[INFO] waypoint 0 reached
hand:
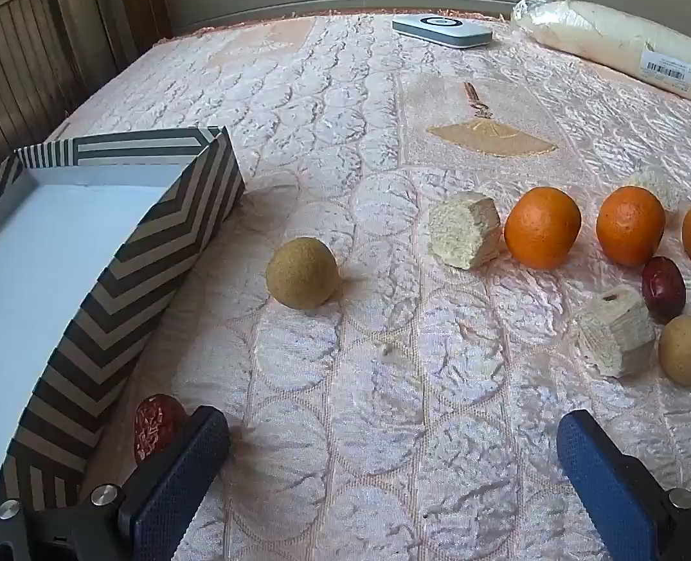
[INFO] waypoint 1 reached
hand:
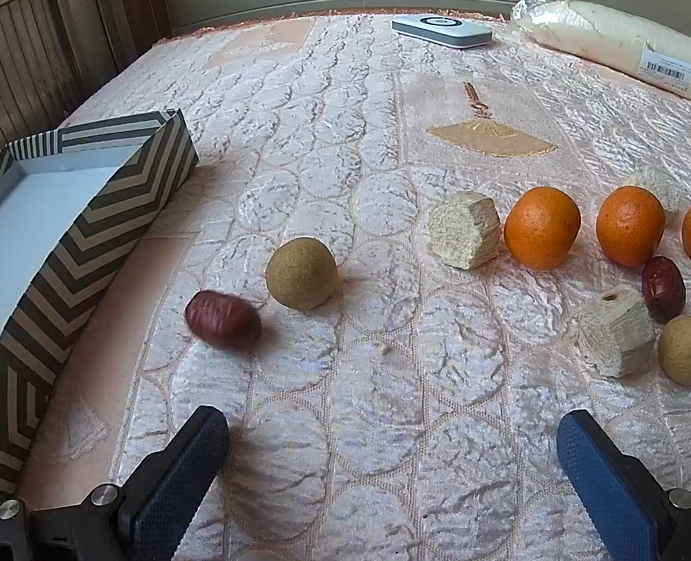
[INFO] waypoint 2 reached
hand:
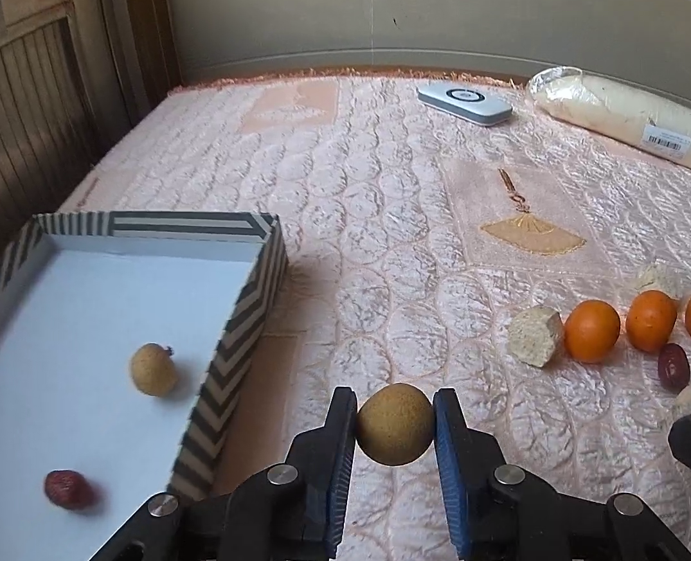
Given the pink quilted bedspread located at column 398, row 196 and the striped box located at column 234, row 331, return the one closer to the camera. The striped box, it seems.
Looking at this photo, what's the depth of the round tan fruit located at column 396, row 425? Estimated at 0.105 m.
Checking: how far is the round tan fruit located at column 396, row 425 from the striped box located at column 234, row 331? Around 0.086 m.
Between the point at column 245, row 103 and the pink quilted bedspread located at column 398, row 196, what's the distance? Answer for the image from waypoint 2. Roughly 0.274 m in a straight line.
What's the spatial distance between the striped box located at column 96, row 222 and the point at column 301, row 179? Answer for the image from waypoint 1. approx 0.099 m
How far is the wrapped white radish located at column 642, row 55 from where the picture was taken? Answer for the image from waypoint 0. The camera is 0.252 m from the wrapped white radish located at column 642, row 55.
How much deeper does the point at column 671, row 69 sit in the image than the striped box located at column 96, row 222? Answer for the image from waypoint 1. Close to 0.100 m.
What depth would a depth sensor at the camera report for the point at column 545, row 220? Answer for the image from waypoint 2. Around 0.256 m.
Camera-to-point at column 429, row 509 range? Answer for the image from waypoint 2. Depth: 0.134 m.
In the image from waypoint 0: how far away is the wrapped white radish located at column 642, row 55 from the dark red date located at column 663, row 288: About 0.308 m.
